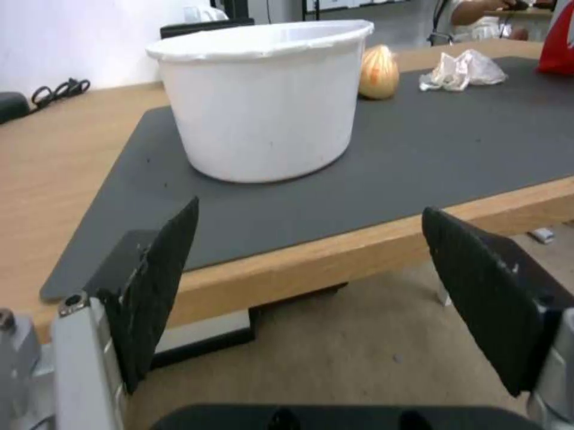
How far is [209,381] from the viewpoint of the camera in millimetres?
1041

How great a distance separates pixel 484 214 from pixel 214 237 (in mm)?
214

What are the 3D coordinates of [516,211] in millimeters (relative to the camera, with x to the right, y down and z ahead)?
(183, -3, 232)

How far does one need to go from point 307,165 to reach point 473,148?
18.3 cm

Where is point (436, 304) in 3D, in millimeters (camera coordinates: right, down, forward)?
(625, 276, 1219)

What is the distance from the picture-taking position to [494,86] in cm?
48.0

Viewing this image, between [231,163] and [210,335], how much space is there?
3.129ft

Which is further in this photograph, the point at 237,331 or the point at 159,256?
the point at 237,331

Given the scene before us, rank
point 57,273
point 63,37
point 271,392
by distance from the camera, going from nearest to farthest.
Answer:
point 57,273
point 63,37
point 271,392

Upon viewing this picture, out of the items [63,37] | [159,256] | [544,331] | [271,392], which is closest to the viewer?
[544,331]

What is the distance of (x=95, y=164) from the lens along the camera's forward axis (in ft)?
1.203

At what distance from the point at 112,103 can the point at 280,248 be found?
0.554 metres

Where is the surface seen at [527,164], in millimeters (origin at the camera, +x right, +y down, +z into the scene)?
(232, -38, 279)

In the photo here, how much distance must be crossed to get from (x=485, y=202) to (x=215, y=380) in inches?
39.62

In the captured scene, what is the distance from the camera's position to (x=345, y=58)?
26.2 centimetres

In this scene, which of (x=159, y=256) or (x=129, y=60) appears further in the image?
(x=129, y=60)

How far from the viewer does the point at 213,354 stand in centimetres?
111.4

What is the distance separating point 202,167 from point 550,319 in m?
0.274

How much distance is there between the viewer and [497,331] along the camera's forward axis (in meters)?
0.085

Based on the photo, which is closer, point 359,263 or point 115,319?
point 115,319

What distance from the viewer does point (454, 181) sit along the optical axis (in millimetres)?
267

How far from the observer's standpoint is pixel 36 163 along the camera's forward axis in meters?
0.380

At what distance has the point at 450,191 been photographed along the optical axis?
25.5cm
